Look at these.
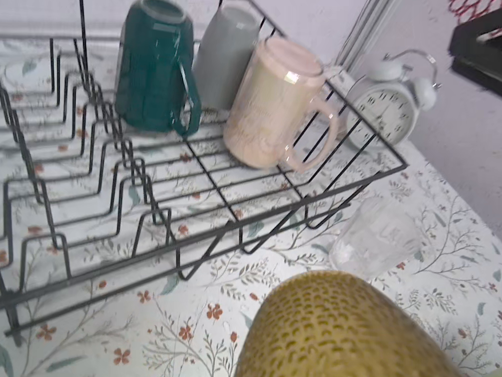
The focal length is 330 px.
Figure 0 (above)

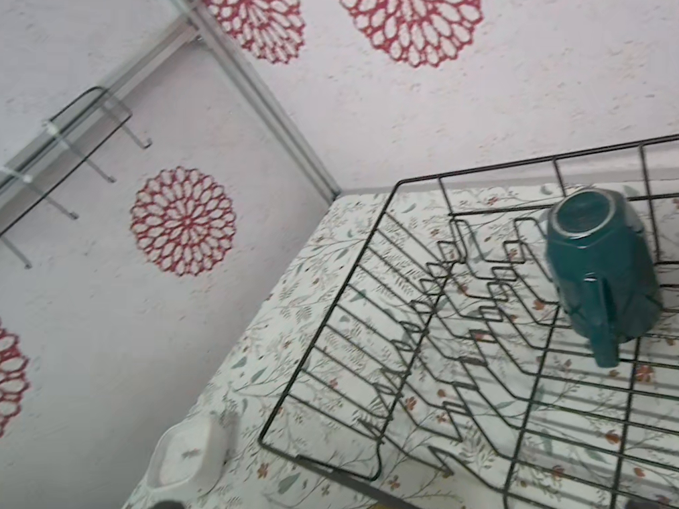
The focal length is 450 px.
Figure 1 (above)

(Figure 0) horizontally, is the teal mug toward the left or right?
left

